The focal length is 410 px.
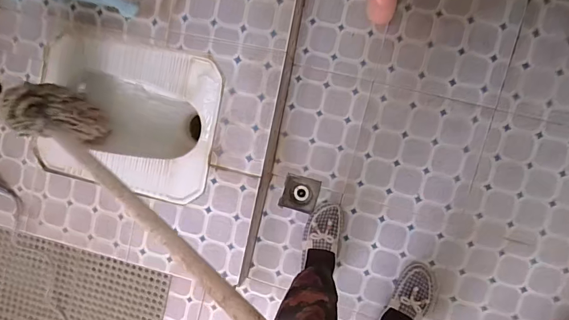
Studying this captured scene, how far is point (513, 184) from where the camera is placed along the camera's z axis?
3.348 feet

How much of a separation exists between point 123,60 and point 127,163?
0.28 metres

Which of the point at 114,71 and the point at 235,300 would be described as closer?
the point at 235,300

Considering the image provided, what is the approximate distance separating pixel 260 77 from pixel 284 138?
0.623 feet

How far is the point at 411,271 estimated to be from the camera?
1.04m

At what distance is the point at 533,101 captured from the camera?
1.00m

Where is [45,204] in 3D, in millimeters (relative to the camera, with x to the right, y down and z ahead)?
(-640, 118, 1095)

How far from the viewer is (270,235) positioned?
3.671ft

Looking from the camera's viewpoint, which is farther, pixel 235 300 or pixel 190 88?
pixel 190 88

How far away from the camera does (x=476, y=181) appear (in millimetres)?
1033

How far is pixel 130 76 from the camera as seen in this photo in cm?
111.0

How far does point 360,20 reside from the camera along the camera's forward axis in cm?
104.5

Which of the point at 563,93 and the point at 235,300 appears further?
the point at 563,93

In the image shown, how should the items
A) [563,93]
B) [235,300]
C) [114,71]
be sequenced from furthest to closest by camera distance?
[114,71], [563,93], [235,300]

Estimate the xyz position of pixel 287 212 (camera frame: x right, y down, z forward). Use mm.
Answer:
(7, 143, 1104)

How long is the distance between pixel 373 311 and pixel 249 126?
59.1cm

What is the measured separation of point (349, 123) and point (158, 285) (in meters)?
0.71

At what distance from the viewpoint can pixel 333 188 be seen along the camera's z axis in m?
1.08

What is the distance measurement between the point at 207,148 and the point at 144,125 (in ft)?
0.86

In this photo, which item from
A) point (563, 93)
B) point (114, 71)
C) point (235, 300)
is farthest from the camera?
point (114, 71)

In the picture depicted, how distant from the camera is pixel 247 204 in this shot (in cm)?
100.8

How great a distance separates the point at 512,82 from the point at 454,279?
0.52 metres

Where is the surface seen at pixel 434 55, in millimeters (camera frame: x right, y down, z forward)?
(378, -263, 1027)
